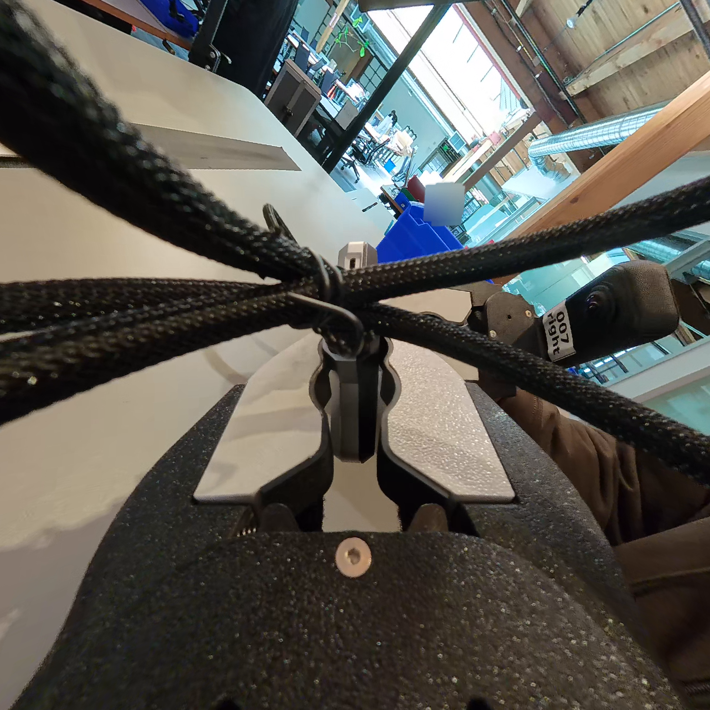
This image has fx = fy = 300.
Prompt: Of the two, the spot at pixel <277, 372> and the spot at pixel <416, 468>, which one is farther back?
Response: spot at pixel <277, 372>

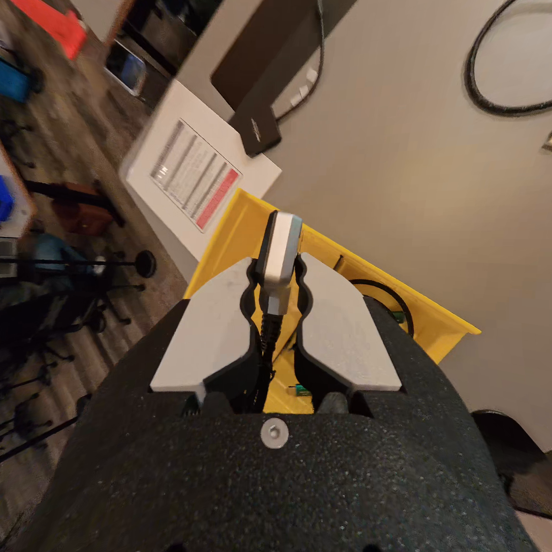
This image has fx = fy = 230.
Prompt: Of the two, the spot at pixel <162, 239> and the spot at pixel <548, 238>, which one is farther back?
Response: spot at pixel <162, 239>

